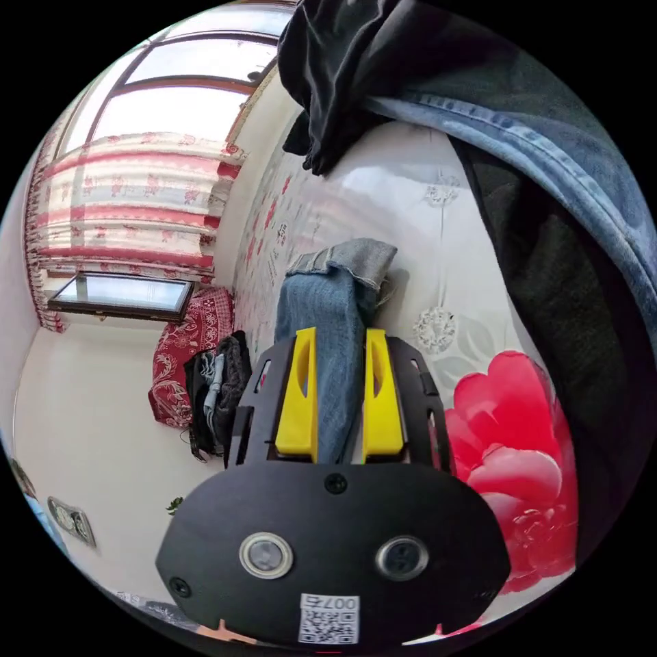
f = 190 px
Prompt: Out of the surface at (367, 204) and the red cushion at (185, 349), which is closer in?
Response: surface at (367, 204)

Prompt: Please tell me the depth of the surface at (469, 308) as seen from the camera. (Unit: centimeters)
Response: 12.9

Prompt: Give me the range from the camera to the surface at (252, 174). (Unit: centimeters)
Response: 125.3

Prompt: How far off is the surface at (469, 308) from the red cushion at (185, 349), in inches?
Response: 72.5

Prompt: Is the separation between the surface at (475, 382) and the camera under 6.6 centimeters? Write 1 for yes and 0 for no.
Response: 0

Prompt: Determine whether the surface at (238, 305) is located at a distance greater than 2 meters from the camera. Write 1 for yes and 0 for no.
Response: 0

